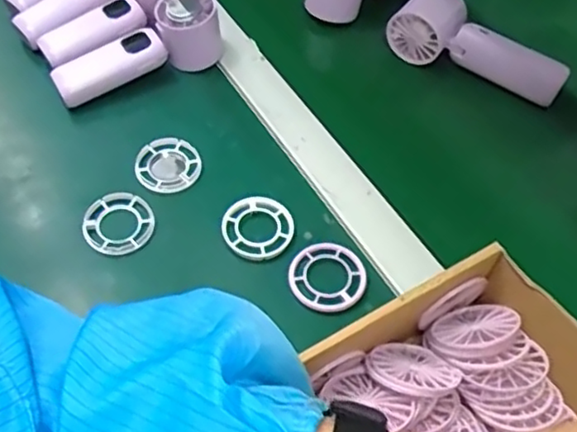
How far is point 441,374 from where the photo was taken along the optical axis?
0.39 metres

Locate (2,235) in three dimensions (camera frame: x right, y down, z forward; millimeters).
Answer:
(-215, 15, 465)

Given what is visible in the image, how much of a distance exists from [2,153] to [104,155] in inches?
3.35

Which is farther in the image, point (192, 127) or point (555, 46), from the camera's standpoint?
point (555, 46)

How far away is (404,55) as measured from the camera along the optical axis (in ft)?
1.99

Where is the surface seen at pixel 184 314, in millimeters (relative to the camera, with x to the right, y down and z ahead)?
(-49, 46, 301)

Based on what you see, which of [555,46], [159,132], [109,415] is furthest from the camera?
[555,46]

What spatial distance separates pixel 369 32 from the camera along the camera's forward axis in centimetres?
64.1

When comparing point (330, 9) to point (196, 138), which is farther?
point (330, 9)

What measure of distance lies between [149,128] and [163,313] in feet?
0.86

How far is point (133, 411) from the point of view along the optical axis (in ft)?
0.84

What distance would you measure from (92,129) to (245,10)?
1.675 ft

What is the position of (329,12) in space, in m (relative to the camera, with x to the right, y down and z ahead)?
(0.039, -0.201, 0.623)

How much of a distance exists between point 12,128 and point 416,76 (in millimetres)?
389

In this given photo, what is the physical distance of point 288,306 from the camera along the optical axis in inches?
17.56

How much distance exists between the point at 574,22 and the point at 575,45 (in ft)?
0.10

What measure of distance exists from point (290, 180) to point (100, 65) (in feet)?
0.64

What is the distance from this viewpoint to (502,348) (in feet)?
1.26

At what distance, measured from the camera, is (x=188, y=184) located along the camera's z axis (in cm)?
50.1

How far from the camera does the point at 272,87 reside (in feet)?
1.89

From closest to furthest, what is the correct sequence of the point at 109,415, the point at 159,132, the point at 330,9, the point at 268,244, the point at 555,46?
the point at 109,415
the point at 268,244
the point at 159,132
the point at 330,9
the point at 555,46

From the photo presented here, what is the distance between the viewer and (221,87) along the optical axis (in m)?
0.58
